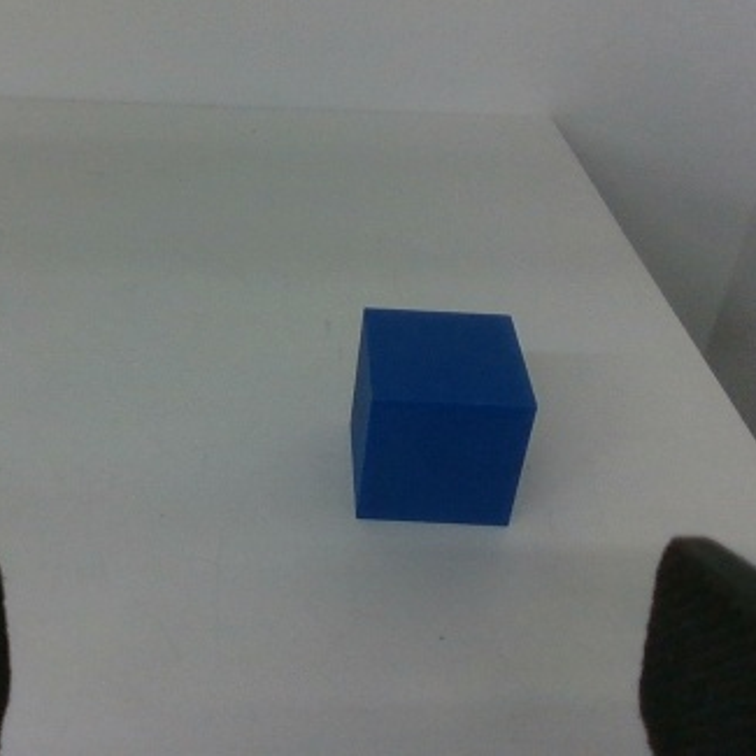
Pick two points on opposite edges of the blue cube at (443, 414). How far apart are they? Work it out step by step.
True size: about 6.7 cm
Opposite edges: (438, 521), (449, 312)
Apparent size = sqrt((449 - 438)^2 + (521 - 312)^2) = 209 px
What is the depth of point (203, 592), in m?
0.30
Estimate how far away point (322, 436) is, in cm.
36.8
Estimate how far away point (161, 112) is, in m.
0.60
